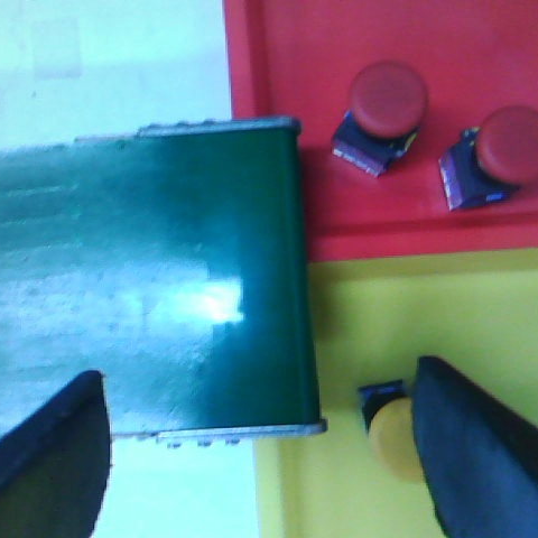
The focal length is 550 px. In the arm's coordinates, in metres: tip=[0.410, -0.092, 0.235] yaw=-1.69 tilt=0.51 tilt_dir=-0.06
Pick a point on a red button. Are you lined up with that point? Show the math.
Red button: pixel (517, 140)
Going straight down, the gripper lands at: (279, 369)
Offset right in the picture ≈ 0.115 m
Offset up in the picture ≈ 0.104 m
Picture right, in the arm's axes = (cos(yaw), sin(yaw)) = (cos(-1.69), sin(-1.69)) = (-0.119, -0.993)
Picture up, in the arm's axes = (-sin(yaw), cos(yaw)) = (0.993, -0.119)
Move = offset right × picture right + offset up × picture up = 0.115 × (-0.119, -0.993) + 0.104 × (0.993, -0.119) = (0.090, -0.127) m
Goal = tip + move = (0.410, -0.092) + (0.090, -0.127) = (0.500, -0.219) m
Length of the move = √(0.090² + (-0.127)²) = 0.156 m
Lined up (within 0.02 m)? 0.156 ≥ 0.02, so no
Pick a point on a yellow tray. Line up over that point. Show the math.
Yellow tray: pixel (523, 319)
Going straight down, the gripper lands at: (279, 369)
Offset right in the picture ≈ 0.145 m
Offset up in the picture ≈ 0.022 m
Picture right, in the arm's axes = (cos(yaw), sin(yaw)) = (cos(-1.69), sin(-1.69)) = (-0.119, -0.993)
Picture up, in the arm's axes = (-sin(yaw), cos(yaw)) = (0.993, -0.119)
Move = offset right × picture right + offset up × picture up = 0.145 × (-0.119, -0.993) + 0.022 × (0.993, -0.119) = (0.005, -0.147) m
Goal = tip + move = (0.410, -0.092) + (0.005, -0.147) = (0.415, -0.239) m
Length of the move = √(0.005² + (-0.147)²) = 0.147 m
Lined up to begin with (within 0.02 m)? 0.147 ≥ 0.02, so no
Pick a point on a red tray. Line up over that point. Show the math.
Red tray: pixel (491, 55)
Going straight down, the gripper lands at: (279, 369)
Offset right in the picture ≈ 0.137 m
Offset up in the picture ≈ 0.186 m
Picture right, in the arm's axes = (cos(yaw), sin(yaw)) = (cos(-1.69), sin(-1.69)) = (-0.119, -0.993)
Picture up, in the arm's axes = (-sin(yaw), cos(yaw)) = (0.993, -0.119)
Move = offset right × picture right + offset up × picture up = 0.137 × (-0.119, -0.993) + 0.186 × (0.993, -0.119) = (0.168, -0.158) m
Goal = tip + move = (0.410, -0.092) + (0.168, -0.158) = (0.578, -0.250) m
Length of the move = √(0.168² + (-0.158)²) = 0.231 m
Lined up to begin with (within 0.02 m)? 0.231 ≥ 0.02, so no
